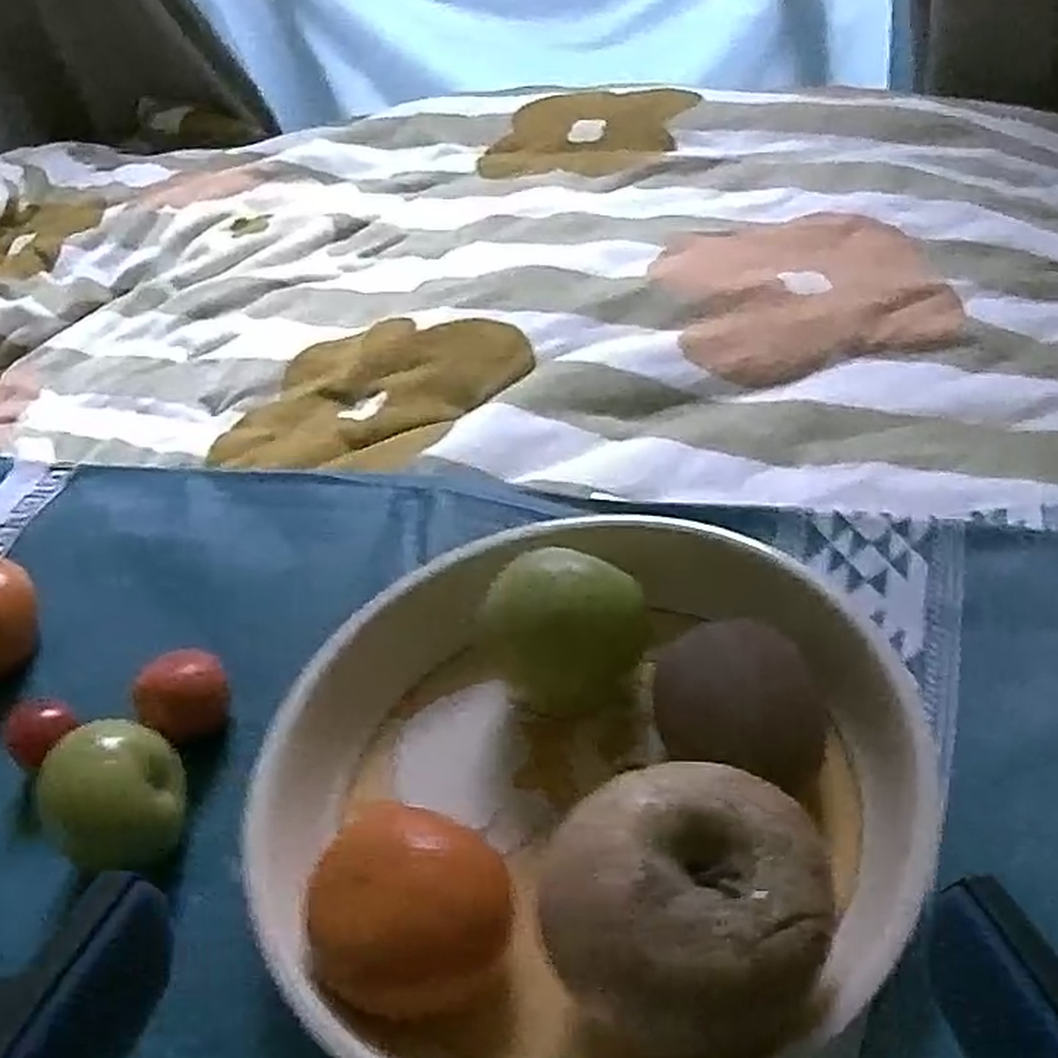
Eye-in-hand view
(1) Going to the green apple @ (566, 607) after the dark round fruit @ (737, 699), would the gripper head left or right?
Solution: left
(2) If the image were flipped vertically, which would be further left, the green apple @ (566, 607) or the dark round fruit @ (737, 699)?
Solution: the green apple
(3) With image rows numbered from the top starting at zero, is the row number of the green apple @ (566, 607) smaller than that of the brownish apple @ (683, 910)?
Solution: yes
